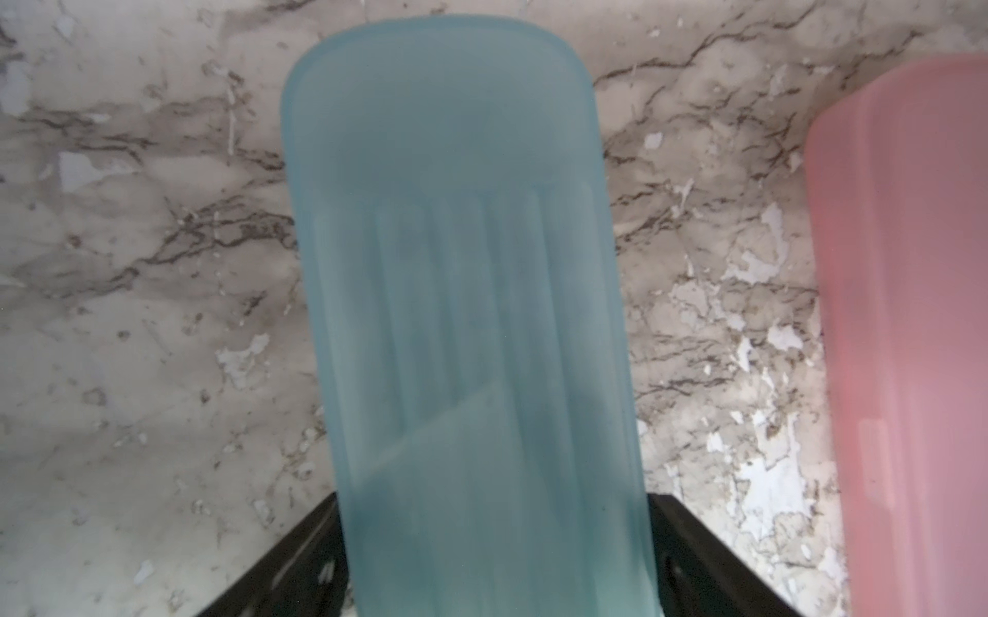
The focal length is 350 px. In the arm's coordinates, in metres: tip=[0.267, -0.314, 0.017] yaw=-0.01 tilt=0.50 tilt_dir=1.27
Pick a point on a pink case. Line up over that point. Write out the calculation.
Pink case: at (907, 326)
Going straight down, the gripper lands at: (495, 496)
Error right in the image ≈ 0.112 m
Error up in the image ≈ 0.048 m
Image right, in the arm's axes = (cos(yaw), sin(yaw)) = (cos(-0.01), sin(-0.01)) = (1.000, -0.010)
Image up, in the arm's axes = (-sin(yaw), cos(yaw)) = (0.010, 1.000)
Move = error right * image right + error up * image up = 0.112 * (1.000, -0.010) + 0.048 * (0.010, 1.000) = (0.112, 0.047) m
Goal = tip + move = (0.267, -0.314) + (0.112, 0.047) = (0.379, -0.267) m
Distance to move = sqrt(0.112^2 + 0.047^2) = 0.121 m
Lined up before moving (within 0.02 m)? 0.121 >= 0.02, so no
